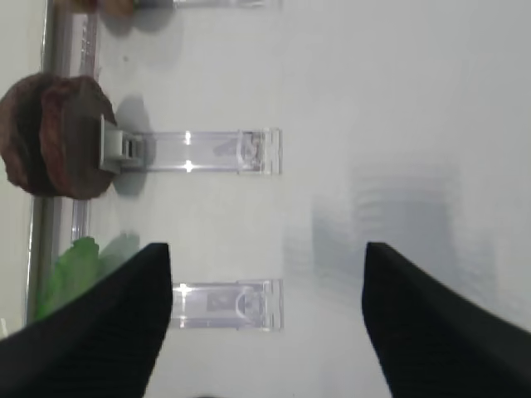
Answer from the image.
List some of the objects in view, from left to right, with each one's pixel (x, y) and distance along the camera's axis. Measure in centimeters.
1. dark brown toy food: [50, 124]; 25.8 cm
2. brown orange toy food: [73, 109]; 27.6 cm
3. green plastic toy: [82, 265]; 29.0 cm
4. clear plastic rail: [248, 152]; 34.6 cm
5. clear plastic rail: [254, 303]; 33.4 cm

